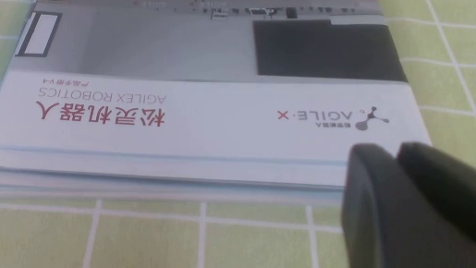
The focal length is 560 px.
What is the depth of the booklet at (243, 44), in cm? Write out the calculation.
Actual size ≈ 21.1 cm
Edges: (18, 41), (394, 46)
Apparent size = √((394 − 18)² + (46 − 41)²) = 376 px
Distance = focal length × actual size ÷ apparent size = 560 × 21.1 ÷ 376 = 31.4 cm
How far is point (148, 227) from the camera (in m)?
0.242
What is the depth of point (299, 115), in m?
0.279
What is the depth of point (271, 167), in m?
0.258
